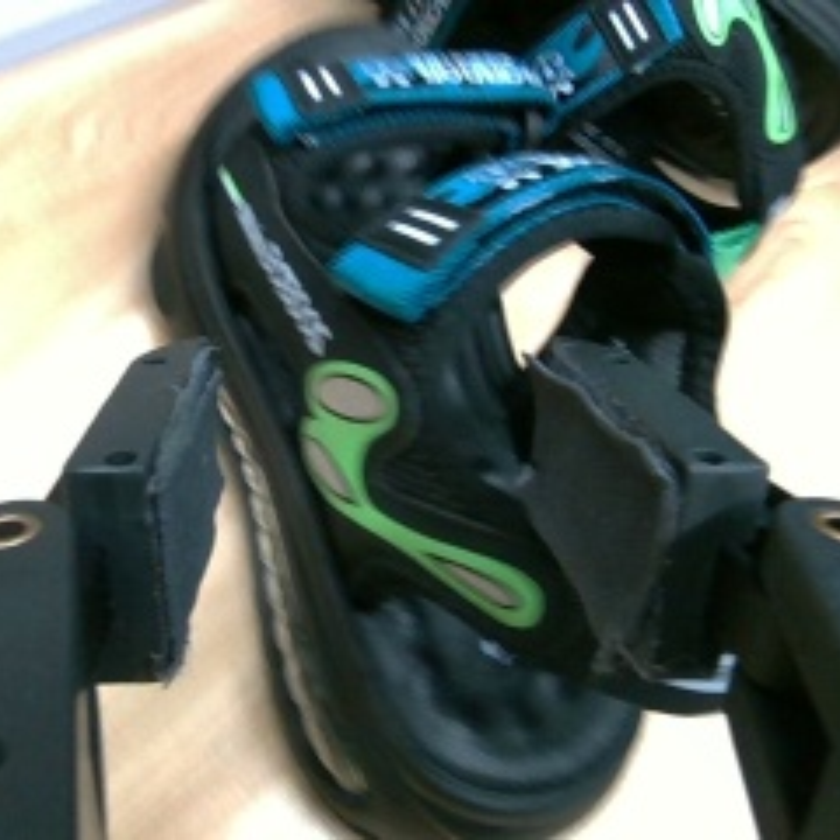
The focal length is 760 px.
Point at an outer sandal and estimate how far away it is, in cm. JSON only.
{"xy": [463, 649], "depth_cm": 14.4}
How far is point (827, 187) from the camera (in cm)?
30.6
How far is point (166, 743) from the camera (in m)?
0.143
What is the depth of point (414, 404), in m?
0.131
